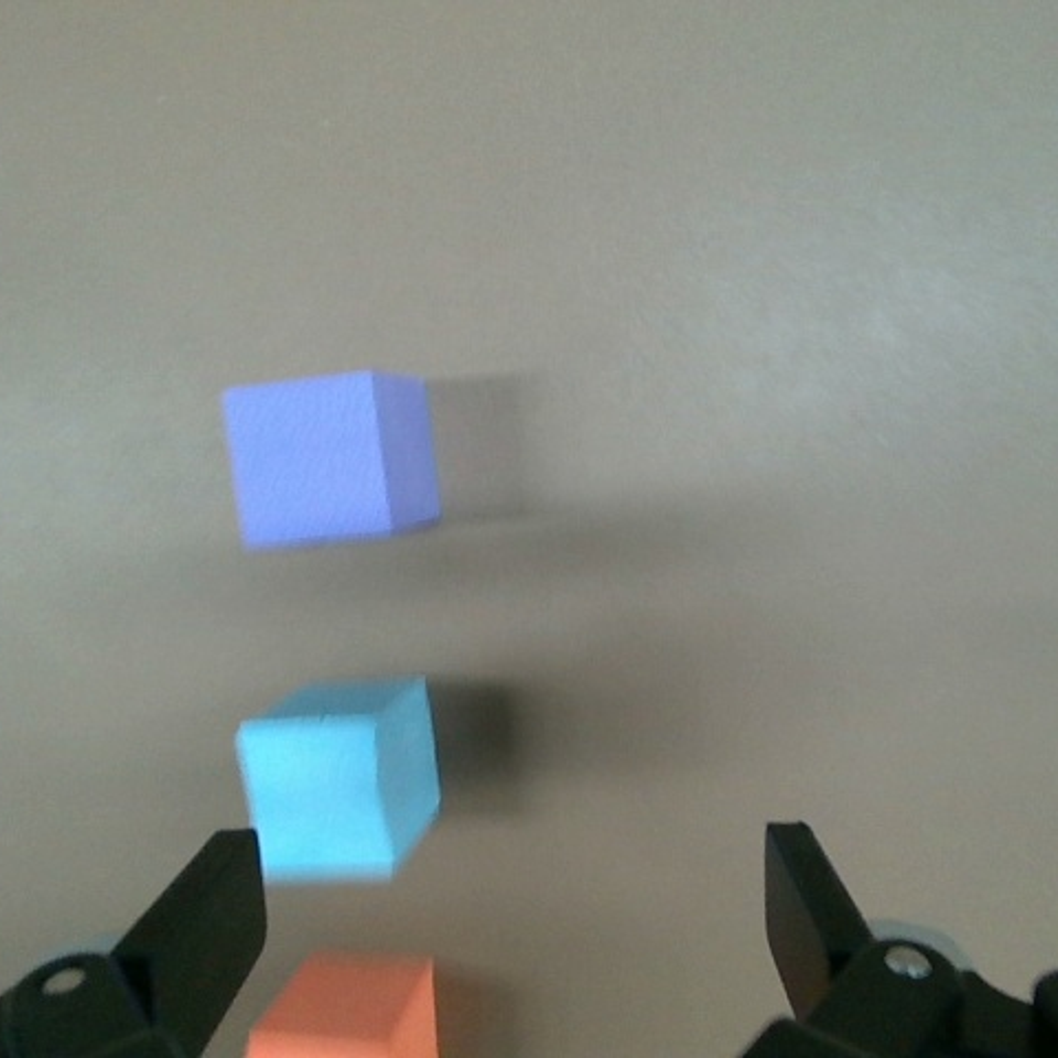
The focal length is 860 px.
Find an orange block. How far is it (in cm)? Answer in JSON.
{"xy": [349, 1003], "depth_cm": 37.7}
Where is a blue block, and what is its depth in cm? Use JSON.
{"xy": [338, 765], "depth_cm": 32.2}
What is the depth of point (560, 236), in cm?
35.5
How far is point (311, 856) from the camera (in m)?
0.326
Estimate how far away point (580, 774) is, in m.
0.382
